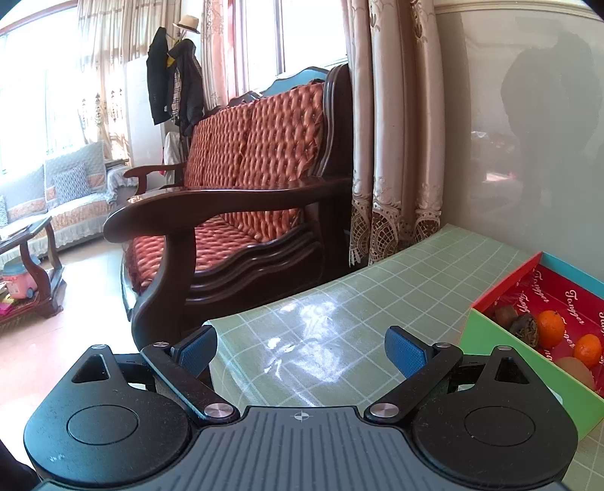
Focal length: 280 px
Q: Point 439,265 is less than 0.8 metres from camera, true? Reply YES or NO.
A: YES.
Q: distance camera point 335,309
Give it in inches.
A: 12.5 inches.
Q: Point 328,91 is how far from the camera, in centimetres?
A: 64.9 centimetres.
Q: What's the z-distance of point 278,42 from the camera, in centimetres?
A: 109.4 centimetres.
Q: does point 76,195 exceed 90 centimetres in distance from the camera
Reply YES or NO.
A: YES.
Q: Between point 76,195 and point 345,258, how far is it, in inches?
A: 106.4 inches.
